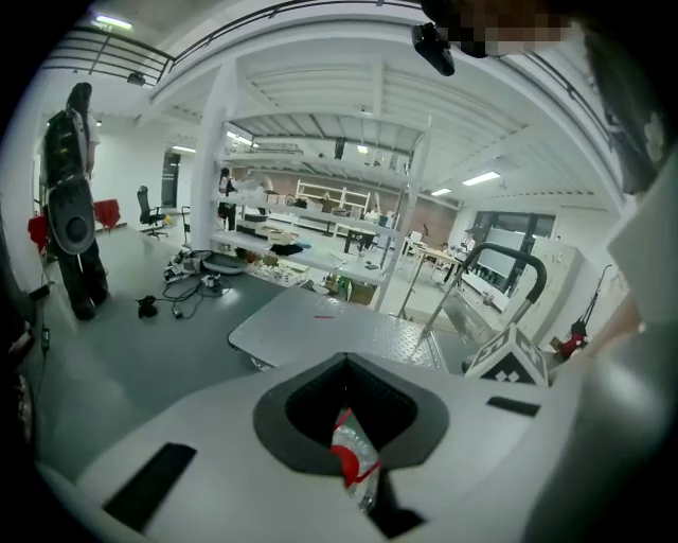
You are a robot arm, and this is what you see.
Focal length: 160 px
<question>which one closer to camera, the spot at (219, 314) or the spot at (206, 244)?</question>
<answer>The spot at (219, 314) is the nearer one.</answer>
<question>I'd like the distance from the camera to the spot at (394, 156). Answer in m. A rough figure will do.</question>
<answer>The spot at (394, 156) sits about 1.0 meters away.</answer>
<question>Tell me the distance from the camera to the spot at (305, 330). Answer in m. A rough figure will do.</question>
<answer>About 0.8 meters from the camera.</answer>
